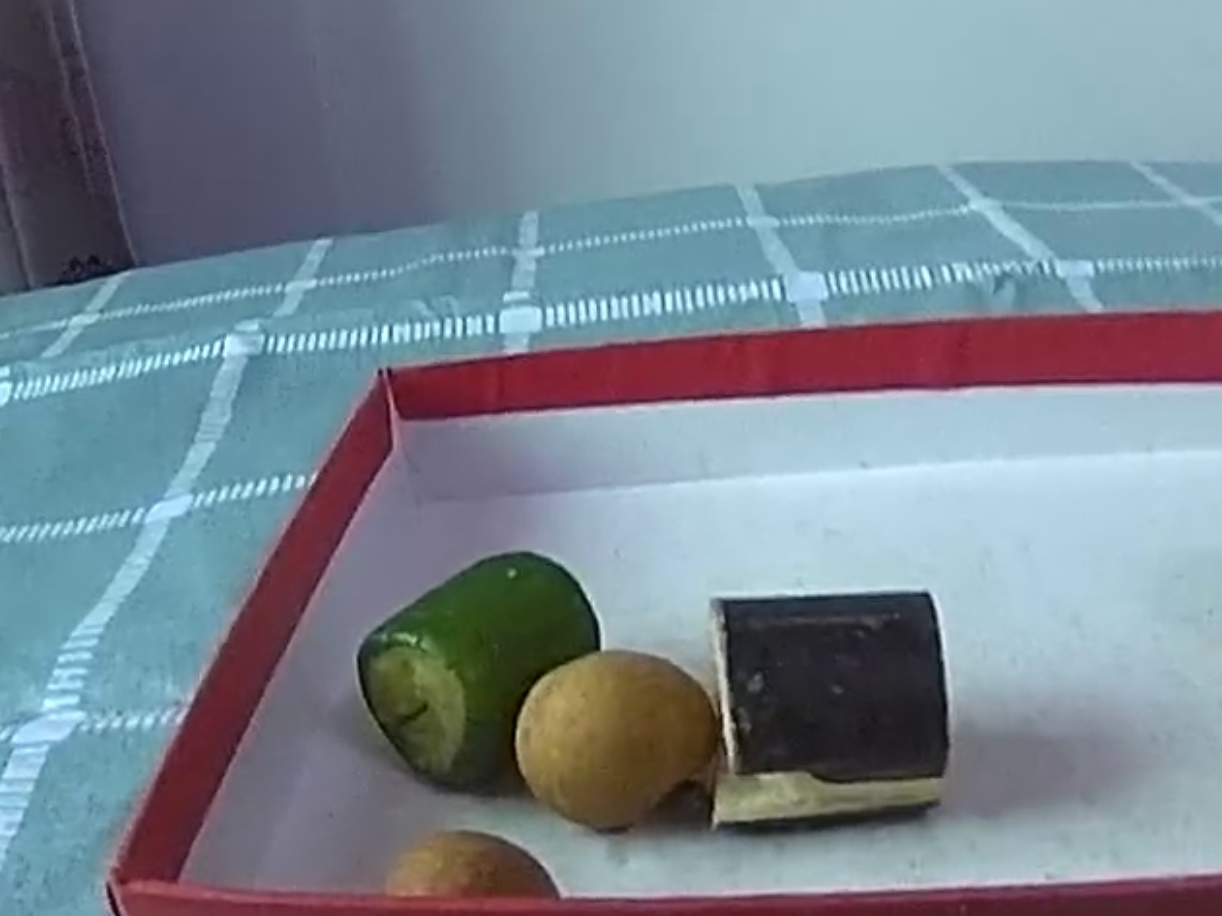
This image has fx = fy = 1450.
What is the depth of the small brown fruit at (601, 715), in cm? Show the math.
Physical size ≈ 2.6 cm
Edge pixels: (567, 663), (661, 805)
Size in pixels = sqrt((661 - 567)^2 + (805 - 663)^2) = 170 px
Distance = focal length * physical size / size in pixels = 1450 * 2.6 / 170 = 22.2 cm
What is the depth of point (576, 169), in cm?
114.3
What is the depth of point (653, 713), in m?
0.217
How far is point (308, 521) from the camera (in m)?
0.278
